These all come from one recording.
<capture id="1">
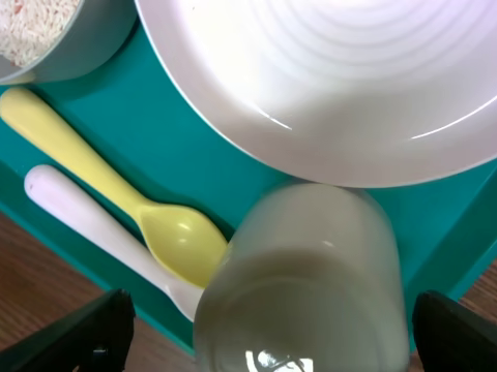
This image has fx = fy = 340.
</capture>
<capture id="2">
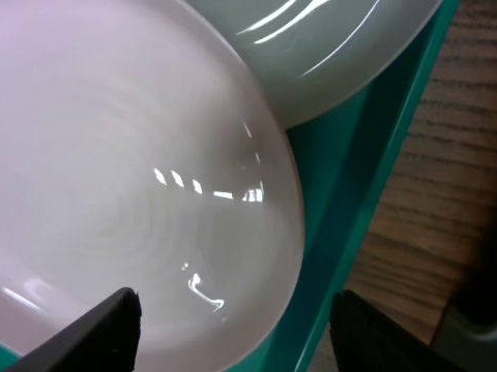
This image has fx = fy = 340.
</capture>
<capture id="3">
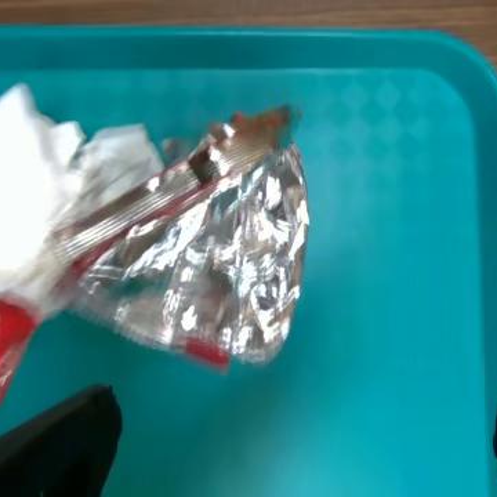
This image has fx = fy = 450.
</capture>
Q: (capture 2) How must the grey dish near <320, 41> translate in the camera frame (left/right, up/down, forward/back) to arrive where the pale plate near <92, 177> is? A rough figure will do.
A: left by 4 inches, down by 2 inches, forward by 1 inch
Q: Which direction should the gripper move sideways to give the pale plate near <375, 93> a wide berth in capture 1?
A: left
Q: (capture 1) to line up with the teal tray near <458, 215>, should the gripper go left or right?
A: right
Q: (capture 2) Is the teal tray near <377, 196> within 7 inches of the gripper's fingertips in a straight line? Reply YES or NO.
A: YES
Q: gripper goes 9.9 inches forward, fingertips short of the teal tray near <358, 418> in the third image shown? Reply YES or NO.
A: NO
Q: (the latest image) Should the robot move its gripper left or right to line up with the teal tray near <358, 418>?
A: right
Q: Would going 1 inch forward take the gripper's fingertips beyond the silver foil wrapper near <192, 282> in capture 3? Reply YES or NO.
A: NO
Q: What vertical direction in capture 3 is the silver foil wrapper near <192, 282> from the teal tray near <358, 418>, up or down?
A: up
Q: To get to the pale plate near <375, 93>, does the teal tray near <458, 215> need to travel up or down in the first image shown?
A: up
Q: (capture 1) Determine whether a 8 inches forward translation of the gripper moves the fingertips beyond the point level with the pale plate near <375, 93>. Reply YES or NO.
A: YES
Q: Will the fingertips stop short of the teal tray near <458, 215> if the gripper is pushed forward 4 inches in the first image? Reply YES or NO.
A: NO
